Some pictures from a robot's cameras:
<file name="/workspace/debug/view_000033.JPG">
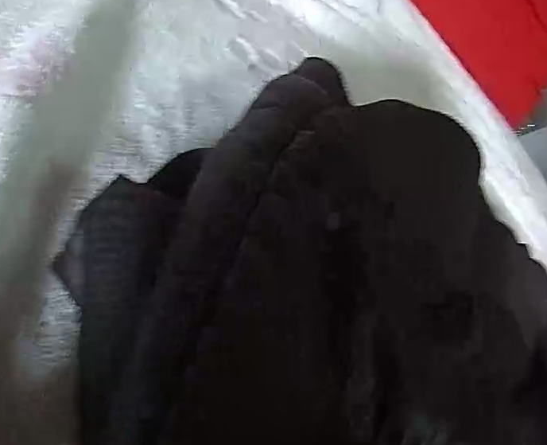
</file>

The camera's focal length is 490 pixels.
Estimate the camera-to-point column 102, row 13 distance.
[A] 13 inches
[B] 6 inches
[B] 6 inches

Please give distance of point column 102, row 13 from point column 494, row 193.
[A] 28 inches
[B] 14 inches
[B] 14 inches

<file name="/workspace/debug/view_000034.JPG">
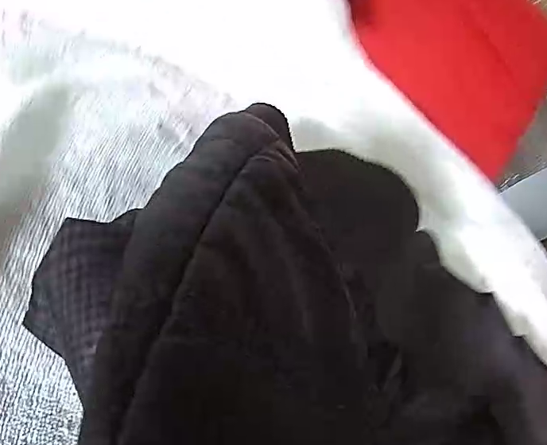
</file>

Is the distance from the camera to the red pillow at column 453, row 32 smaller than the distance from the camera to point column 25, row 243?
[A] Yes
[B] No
[B] No

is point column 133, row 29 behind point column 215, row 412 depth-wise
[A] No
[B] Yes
[B] Yes

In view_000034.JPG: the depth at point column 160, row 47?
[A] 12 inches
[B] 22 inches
[A] 12 inches

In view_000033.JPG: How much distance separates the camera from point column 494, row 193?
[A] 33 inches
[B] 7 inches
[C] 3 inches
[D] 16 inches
[D] 16 inches

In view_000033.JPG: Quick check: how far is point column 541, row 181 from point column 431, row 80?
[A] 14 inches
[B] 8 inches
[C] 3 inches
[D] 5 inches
[A] 14 inches

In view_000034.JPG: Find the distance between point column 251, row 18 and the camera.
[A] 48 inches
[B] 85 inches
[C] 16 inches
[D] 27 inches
[C] 16 inches

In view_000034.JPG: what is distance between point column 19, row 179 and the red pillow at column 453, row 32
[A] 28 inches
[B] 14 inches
[A] 28 inches

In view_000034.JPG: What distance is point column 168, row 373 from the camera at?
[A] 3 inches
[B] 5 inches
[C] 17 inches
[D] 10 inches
[A] 3 inches

